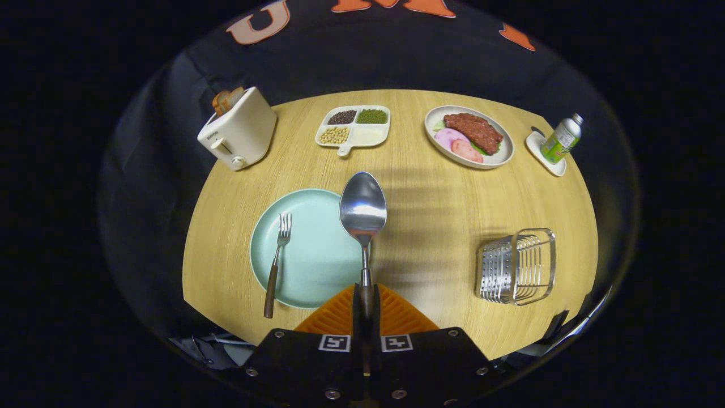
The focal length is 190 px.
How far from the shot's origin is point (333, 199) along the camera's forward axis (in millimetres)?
306

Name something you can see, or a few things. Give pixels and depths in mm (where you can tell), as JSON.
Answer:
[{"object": "plate", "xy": [317, 266], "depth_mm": 280}, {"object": "spoon", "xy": [363, 211], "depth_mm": 164}, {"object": "wire holder", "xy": [516, 266]}, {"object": "fork", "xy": [271, 290], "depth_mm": 232}]

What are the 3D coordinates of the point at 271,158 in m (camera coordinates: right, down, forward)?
(-0.244, -0.152, 0.407)

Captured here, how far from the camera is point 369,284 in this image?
5.28 inches

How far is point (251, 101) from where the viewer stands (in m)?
0.315

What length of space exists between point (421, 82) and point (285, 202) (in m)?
0.640

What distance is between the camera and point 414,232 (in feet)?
0.952

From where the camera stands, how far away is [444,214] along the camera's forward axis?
0.294 meters

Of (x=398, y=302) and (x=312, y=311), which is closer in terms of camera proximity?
(x=398, y=302)

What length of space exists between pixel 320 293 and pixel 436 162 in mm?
343

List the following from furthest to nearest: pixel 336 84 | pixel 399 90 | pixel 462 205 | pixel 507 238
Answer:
pixel 336 84
pixel 399 90
pixel 462 205
pixel 507 238

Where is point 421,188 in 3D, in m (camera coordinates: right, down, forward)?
(0.096, -0.046, 0.320)

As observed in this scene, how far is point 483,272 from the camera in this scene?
0.715ft

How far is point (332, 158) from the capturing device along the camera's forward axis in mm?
378

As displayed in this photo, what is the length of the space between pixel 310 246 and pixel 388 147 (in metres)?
0.275

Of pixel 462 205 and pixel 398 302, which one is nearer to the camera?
pixel 398 302

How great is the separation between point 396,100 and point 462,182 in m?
0.361

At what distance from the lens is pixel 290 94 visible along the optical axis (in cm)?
61.7
